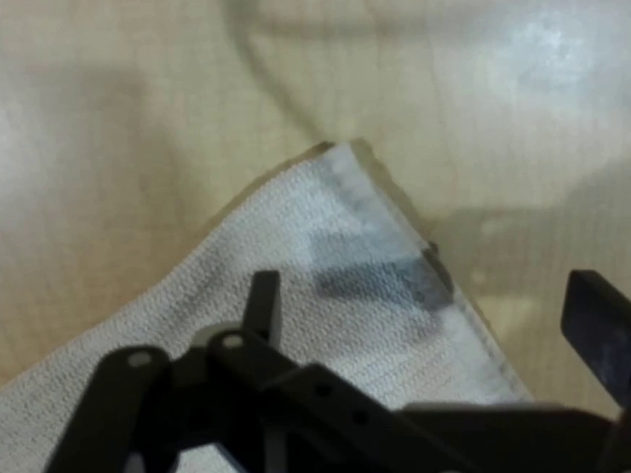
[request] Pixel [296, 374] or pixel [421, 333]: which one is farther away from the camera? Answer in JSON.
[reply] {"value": "pixel [421, 333]"}
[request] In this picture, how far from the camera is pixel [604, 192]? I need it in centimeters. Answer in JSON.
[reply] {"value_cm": 21}
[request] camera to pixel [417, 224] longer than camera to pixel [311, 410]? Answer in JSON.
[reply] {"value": true}
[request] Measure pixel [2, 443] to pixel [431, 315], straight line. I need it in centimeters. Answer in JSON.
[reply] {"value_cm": 17}
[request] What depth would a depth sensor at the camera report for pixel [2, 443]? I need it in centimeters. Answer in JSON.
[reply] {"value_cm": 20}
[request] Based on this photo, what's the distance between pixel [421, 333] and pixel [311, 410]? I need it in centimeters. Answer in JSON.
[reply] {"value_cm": 13}
